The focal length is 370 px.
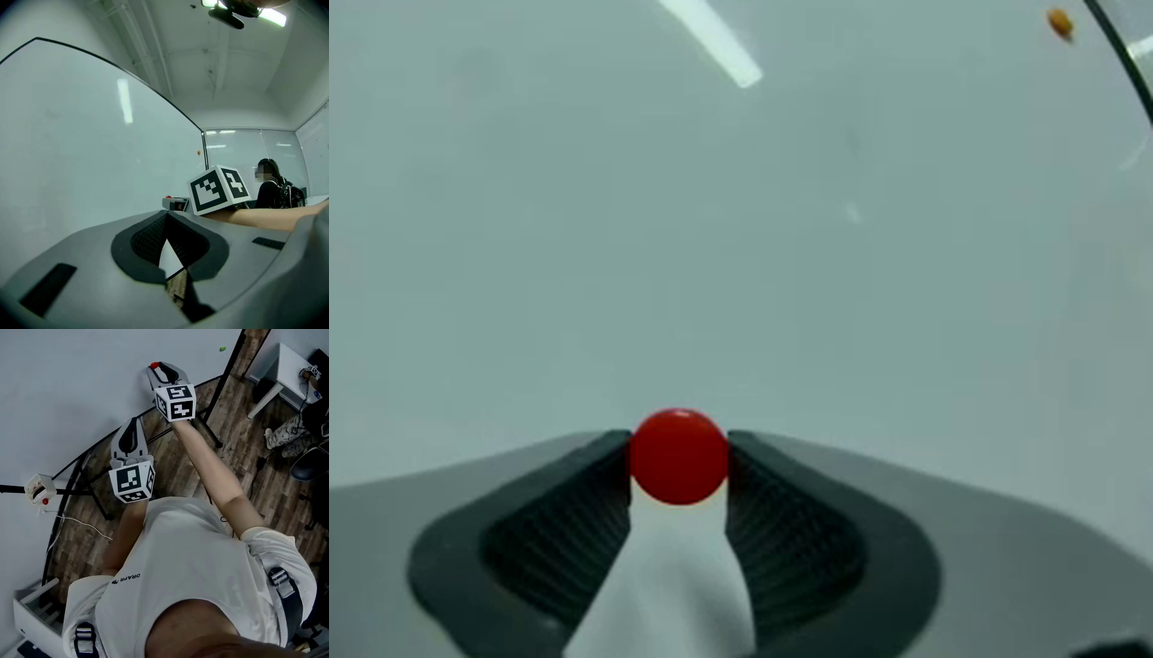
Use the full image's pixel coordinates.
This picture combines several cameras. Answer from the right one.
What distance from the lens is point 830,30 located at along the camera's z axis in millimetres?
190

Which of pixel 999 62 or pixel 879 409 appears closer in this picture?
pixel 879 409

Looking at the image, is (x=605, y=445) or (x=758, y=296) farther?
(x=758, y=296)

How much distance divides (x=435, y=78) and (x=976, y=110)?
0.373 meters

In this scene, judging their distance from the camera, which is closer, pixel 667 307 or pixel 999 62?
pixel 667 307

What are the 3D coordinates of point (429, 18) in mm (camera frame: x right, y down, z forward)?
(-242, -235, 156)

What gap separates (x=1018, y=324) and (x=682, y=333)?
0.186 metres

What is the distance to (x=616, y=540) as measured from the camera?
0.107 meters

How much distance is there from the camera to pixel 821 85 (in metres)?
0.186

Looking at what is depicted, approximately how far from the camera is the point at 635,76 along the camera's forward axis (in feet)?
0.570

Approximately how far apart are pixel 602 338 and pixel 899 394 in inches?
5.72

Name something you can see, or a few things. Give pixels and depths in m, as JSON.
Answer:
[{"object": "red magnet", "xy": [679, 460], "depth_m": 0.111}]

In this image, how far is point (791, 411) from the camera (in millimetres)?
175

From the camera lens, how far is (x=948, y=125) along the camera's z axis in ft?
0.638

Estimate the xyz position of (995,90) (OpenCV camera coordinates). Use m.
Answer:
(0.188, -0.155, 0.202)

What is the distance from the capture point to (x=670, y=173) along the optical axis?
0.569ft

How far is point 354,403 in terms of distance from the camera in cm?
14.6

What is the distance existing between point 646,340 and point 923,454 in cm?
14.8
